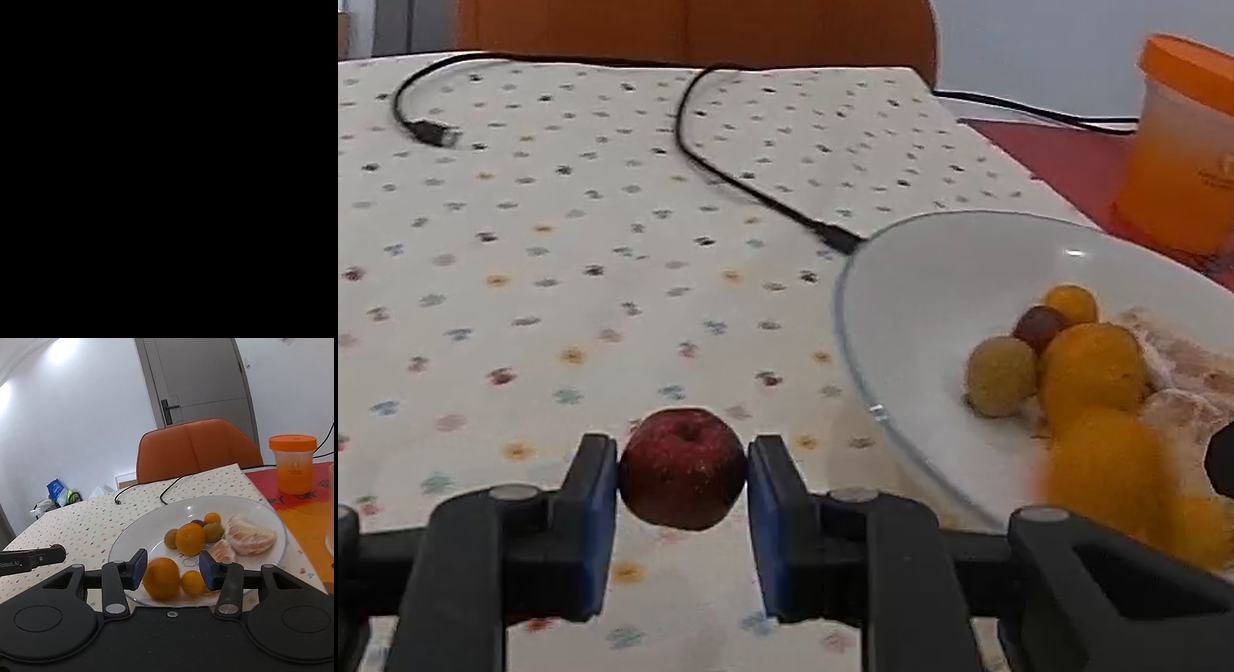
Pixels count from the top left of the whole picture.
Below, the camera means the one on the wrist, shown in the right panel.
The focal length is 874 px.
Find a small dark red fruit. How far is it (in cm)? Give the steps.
Pixel: (681, 469)
Opposite edges: (681, 406), (681, 530)
Span in pixels = 530 - 406 = 124 px
Actual span ≈ 2.2 cm
Depth = focal length × actual span / span in pixels = 874 × 2.2 / 124 = 15.5 cm
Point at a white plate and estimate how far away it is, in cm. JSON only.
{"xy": [890, 288], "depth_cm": 29.6}
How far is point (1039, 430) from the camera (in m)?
0.279
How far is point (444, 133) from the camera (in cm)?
41.1
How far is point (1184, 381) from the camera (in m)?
0.282
